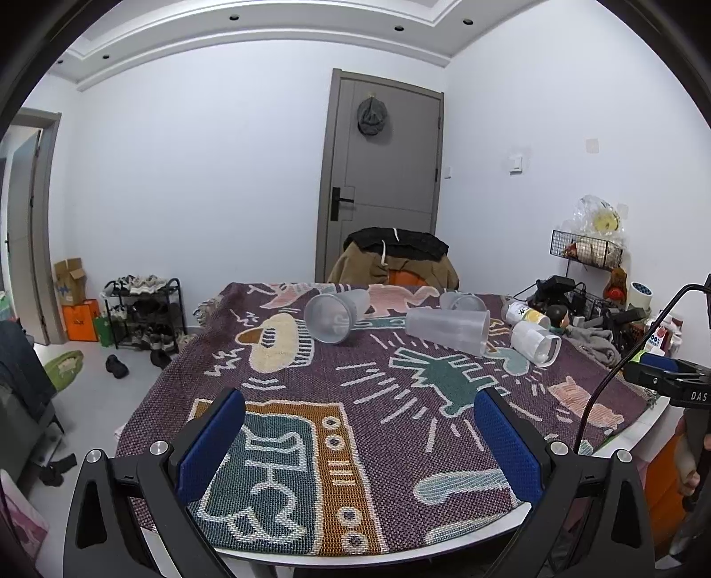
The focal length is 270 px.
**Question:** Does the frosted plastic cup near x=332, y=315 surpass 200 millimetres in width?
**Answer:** no

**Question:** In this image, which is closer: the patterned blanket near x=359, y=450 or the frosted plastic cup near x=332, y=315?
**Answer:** It's the patterned blanket.

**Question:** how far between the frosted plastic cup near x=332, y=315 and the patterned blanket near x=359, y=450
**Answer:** I'd say 25.0 centimetres.

